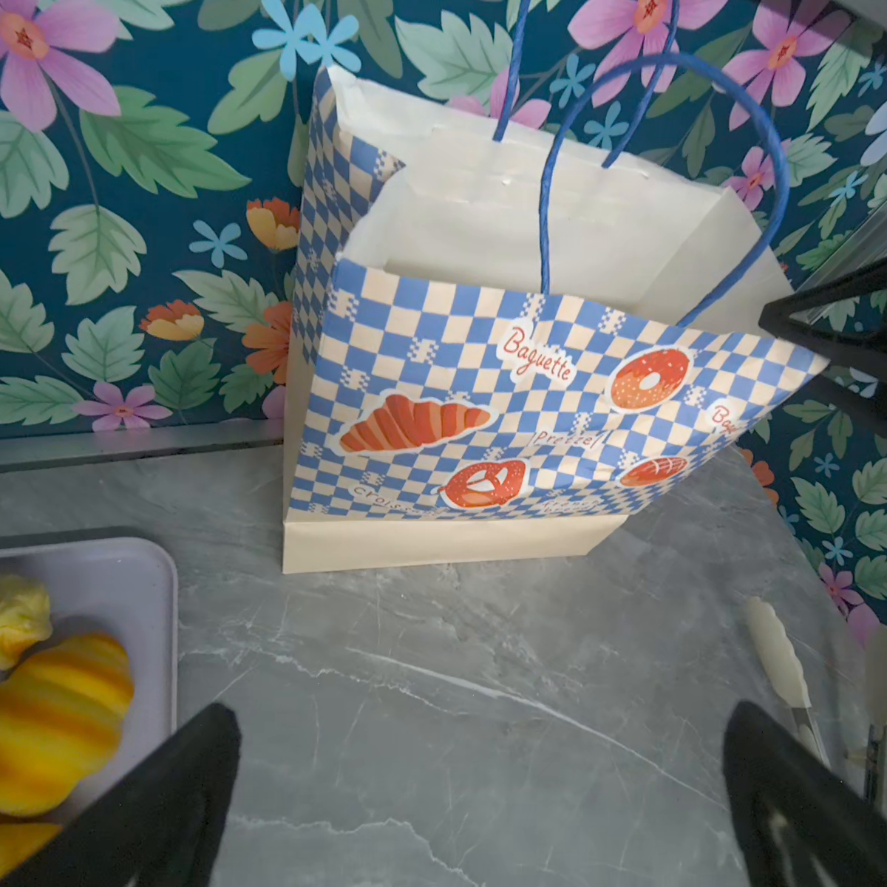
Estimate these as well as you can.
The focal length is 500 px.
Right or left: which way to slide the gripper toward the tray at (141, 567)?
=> left
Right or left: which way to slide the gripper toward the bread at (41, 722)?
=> left
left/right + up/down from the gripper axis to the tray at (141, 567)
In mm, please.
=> left by 237, down by 137
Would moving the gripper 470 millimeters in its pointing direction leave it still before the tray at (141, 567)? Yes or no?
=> No.
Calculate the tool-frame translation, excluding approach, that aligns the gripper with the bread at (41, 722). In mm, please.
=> left by 224, down by 142
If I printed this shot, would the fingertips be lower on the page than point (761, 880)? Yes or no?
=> No.
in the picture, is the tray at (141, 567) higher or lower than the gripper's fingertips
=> Higher.
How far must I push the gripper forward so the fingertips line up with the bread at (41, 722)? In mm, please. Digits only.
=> 108
